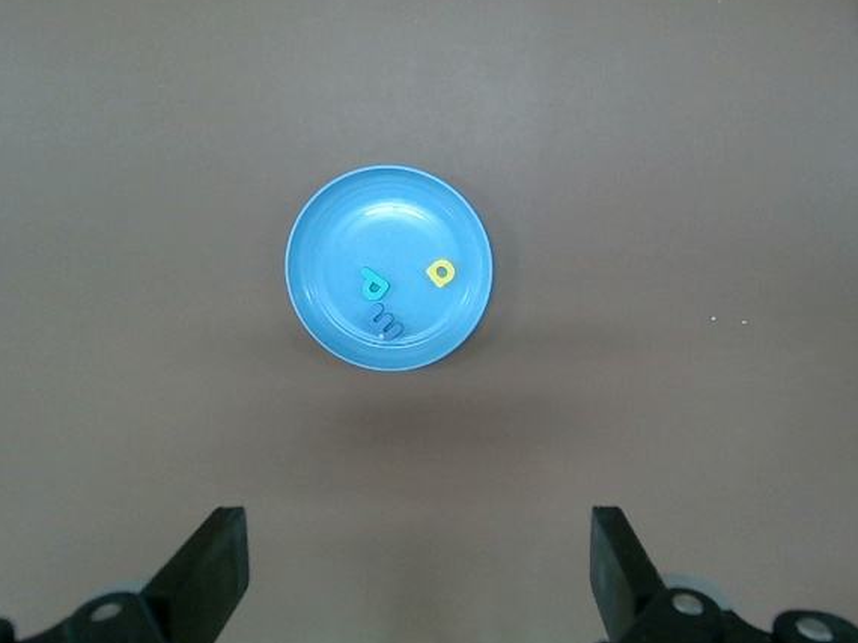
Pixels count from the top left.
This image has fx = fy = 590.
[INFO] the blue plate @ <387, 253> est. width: 19.5 centimeters
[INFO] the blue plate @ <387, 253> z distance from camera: 57.1 centimeters
